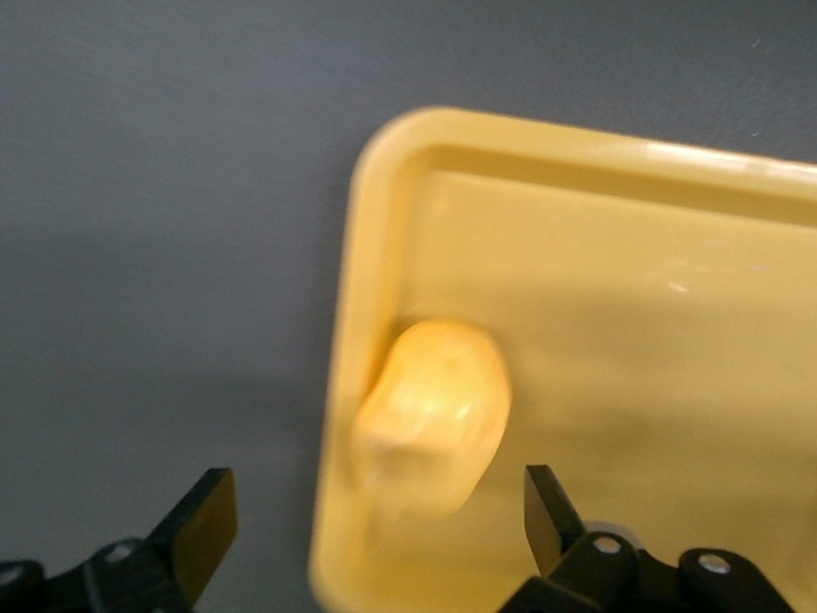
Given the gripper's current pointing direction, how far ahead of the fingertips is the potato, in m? Something like 0.060 metres.
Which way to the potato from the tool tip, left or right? Hmm, right.
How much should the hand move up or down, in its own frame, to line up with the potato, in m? Should be 0.011 metres up.
